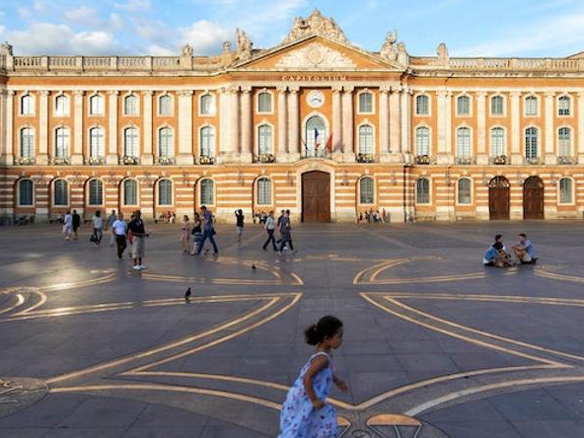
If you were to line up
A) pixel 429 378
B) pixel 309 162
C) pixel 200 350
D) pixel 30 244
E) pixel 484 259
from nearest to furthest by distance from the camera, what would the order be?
1. pixel 429 378
2. pixel 200 350
3. pixel 484 259
4. pixel 30 244
5. pixel 309 162

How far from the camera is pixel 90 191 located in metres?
52.4

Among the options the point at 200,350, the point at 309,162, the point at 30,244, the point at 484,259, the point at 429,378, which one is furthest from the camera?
the point at 309,162

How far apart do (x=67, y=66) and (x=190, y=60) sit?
1120 centimetres

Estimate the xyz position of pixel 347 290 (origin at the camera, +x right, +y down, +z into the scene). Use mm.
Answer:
(1305, 1638, 12834)

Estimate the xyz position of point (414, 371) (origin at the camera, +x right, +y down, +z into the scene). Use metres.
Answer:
(1.51, 1.86, 6.79)

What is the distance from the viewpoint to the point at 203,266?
17.9 metres

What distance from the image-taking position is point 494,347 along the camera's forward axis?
25.3ft

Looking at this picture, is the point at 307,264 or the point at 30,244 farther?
the point at 30,244

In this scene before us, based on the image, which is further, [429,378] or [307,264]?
[307,264]

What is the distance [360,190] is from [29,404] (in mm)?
44143

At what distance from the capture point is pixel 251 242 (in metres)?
28.7

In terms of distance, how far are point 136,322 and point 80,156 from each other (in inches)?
1806

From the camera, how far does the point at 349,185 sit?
48719 mm

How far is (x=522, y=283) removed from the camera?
43.6 ft

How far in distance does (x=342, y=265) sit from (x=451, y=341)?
9.56 m

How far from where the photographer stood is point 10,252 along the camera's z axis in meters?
24.3

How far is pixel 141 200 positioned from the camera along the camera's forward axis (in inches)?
2055

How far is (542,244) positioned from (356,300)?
16.5m

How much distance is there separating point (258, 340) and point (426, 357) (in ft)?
8.29

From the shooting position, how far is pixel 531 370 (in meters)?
6.70

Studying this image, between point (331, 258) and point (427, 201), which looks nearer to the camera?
point (331, 258)

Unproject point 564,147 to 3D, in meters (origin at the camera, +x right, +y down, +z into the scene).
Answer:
(25.71, -6.74, 50.58)
